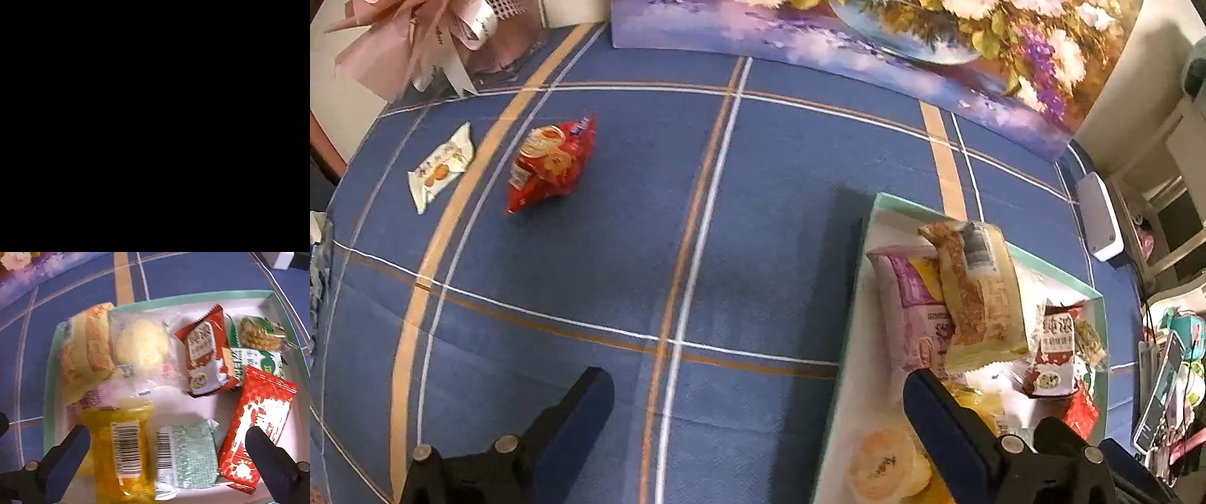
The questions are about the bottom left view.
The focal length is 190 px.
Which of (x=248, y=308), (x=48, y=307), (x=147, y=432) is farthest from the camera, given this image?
(x=48, y=307)

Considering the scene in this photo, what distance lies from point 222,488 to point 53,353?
25.3 cm

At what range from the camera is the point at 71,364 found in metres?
0.15

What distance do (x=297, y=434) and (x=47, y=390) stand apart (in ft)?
0.97

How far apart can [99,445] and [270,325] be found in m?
0.20

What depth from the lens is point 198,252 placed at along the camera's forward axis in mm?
262

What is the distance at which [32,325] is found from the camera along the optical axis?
0.28 metres

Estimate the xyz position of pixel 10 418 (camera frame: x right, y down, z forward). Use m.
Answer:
(-0.241, 0.069, 0.236)

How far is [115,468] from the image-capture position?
0.468ft

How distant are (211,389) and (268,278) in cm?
21.9

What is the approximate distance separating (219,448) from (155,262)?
0.29 metres

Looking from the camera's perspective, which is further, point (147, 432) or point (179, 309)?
point (179, 309)

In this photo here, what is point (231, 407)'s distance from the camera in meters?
0.18

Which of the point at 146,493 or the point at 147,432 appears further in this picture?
the point at 147,432

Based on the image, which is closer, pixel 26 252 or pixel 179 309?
pixel 179 309

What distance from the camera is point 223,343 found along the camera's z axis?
165mm

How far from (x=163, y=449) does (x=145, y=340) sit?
0.10 meters

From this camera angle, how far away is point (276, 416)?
5.75 inches

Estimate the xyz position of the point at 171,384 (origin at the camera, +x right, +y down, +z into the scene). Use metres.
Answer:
(0.018, 0.007, 0.201)

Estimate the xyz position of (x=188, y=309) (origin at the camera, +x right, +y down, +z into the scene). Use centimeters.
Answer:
(4.2, -8.5, 21.8)

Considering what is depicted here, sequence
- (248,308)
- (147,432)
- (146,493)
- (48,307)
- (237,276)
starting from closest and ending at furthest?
(146,493), (147,432), (248,308), (237,276), (48,307)

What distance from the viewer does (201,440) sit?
0.15m

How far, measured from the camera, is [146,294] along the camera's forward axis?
0.25 m
